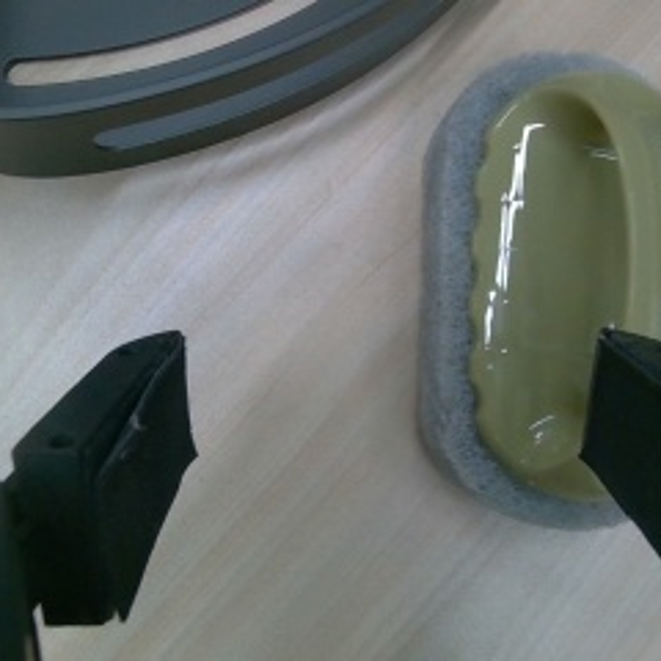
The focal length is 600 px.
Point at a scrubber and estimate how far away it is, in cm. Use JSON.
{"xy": [563, 188], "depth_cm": 15.5}
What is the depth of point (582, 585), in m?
0.19
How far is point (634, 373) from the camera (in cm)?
8.7
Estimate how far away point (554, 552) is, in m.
0.19
